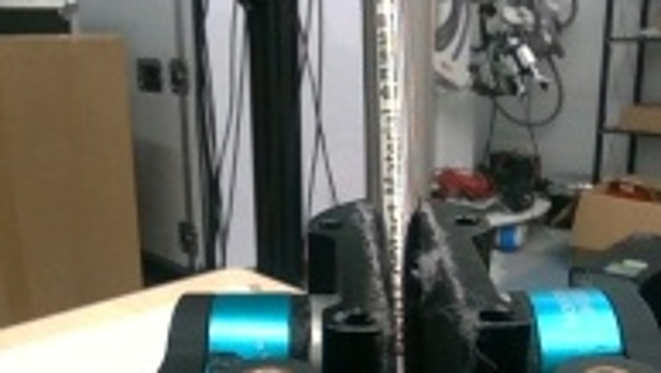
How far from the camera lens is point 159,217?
245.8 centimetres

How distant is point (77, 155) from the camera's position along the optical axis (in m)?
1.955

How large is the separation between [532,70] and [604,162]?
1.749 feet

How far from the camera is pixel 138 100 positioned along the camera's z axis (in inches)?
95.04

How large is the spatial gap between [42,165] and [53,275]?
0.292 metres

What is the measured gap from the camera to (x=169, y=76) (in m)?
2.287

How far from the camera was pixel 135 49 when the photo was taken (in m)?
2.375

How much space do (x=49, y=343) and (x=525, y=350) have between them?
61.5 cm

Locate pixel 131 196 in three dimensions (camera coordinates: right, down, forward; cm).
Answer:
(-55.5, 3.0, 207.3)

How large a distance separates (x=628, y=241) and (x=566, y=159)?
151.4 centimetres

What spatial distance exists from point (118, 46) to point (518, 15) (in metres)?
1.797

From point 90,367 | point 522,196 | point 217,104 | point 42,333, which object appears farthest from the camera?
point 522,196

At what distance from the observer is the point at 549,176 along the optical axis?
3394 millimetres

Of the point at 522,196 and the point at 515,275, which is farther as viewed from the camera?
the point at 522,196

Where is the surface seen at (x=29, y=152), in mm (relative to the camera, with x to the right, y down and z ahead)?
(-758, -85, 1865)

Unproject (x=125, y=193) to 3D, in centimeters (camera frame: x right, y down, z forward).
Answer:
(-57.0, 2.1, 205.8)

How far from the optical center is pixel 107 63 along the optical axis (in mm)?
1991

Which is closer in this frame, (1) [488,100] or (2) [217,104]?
(2) [217,104]

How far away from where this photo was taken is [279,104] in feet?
4.881

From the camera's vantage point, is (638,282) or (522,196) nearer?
(638,282)

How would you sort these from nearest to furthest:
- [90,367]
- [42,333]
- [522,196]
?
[90,367], [42,333], [522,196]

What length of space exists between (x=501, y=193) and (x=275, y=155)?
1815 mm

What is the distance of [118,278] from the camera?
2.074m
